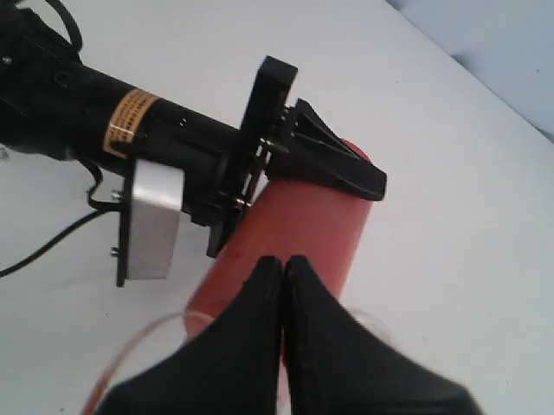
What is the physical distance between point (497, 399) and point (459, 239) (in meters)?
0.15

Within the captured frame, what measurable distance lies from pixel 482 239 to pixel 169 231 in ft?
1.12

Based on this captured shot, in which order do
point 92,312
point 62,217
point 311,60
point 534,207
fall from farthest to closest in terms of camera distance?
point 311,60
point 534,207
point 62,217
point 92,312

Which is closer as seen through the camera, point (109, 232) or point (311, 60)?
point (109, 232)

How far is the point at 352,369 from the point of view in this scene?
0.06 metres

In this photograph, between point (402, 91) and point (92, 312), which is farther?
point (402, 91)

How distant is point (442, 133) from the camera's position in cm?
53.8

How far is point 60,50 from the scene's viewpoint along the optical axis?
262 millimetres

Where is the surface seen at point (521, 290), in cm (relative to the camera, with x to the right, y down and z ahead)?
(22.4, 9.3, 39.4)

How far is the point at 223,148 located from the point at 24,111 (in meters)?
0.12

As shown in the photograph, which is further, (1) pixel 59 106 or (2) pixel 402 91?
(2) pixel 402 91

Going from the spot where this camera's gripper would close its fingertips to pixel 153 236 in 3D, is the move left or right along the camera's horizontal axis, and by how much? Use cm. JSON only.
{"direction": "left", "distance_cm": 6.2}

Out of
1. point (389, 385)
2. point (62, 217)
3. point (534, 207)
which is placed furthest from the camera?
point (534, 207)

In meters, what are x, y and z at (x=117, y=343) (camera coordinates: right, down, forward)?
(-0.127, 0.123, 0.343)

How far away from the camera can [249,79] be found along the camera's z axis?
1.906 ft

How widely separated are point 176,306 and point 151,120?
0.18 m

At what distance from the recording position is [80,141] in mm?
256

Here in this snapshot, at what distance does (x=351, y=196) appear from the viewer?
0.23 meters

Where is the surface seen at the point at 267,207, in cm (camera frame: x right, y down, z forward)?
(-0.5, 0.9, 21.9)

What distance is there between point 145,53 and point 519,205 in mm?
515

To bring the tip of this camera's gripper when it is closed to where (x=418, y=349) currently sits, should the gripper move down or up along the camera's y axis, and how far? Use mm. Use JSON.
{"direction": "down", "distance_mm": 98}

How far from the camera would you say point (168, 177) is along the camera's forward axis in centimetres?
20.6

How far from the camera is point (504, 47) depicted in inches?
22.83

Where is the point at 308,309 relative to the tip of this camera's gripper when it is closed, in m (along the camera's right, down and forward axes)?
(0.005, -0.010, -0.034)

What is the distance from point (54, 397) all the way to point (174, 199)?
0.22 meters

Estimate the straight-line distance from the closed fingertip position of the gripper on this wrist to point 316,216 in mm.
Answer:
96

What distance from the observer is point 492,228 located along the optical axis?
0.44 meters
